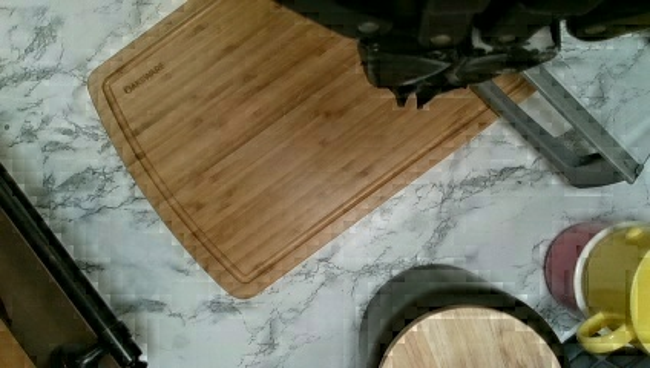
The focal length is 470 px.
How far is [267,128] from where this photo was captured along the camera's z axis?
49.5 centimetres

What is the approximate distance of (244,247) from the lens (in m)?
0.490

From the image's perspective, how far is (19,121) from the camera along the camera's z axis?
0.507m

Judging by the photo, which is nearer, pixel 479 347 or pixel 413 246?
pixel 479 347

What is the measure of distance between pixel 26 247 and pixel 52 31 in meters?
0.241

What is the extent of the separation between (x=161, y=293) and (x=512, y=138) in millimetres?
408

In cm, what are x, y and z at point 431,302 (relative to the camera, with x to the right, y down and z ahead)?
(7.5, 9.4, 36.0)

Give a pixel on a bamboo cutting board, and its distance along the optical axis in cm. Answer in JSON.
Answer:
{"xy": [261, 144], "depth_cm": 49.4}

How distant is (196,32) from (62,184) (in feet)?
0.707

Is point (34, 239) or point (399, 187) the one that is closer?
point (34, 239)

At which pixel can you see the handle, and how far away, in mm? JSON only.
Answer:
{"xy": [552, 134], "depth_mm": 508}

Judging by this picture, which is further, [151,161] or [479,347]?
[151,161]

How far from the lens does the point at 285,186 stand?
0.492m

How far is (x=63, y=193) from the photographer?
50.3 cm

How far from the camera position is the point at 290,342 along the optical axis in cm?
50.3

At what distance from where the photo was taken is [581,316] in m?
0.420

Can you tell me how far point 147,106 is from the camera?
0.498 meters

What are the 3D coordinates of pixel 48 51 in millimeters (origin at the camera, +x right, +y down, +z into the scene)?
(-306, -137, 510)

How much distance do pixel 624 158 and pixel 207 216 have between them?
1.321 feet
